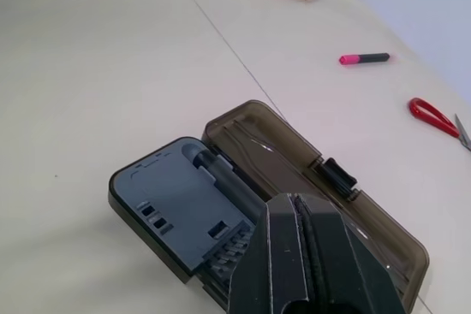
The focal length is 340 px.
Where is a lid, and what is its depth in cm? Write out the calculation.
Position in the image: (254, 138)
Edges: (223, 115), (422, 279)
Size in pixels = sqrt((422 - 223)**2 + (279 - 115)**2) = 258 px
Actual size ~ 20.7 cm
Depth = focal length * actual size / size in pixels = 340 * 20.7 / 258 = 27.3 cm
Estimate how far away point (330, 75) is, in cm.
42.8
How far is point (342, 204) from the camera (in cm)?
28.9
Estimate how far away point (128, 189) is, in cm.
20.3
